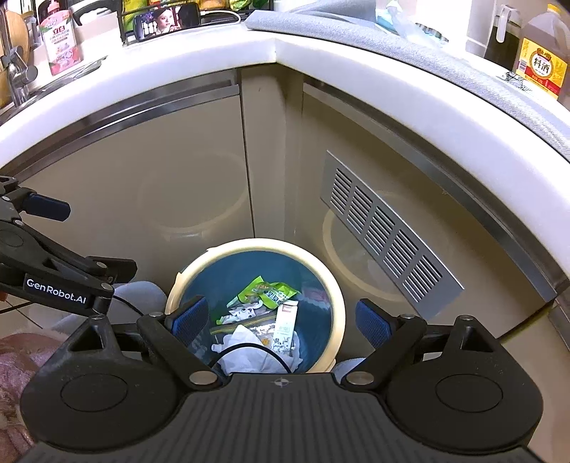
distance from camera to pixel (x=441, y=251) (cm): 22
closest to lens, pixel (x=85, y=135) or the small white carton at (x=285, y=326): pixel (x=85, y=135)
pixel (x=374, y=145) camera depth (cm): 26
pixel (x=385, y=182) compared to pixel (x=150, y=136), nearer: pixel (x=385, y=182)
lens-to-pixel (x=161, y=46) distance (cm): 31
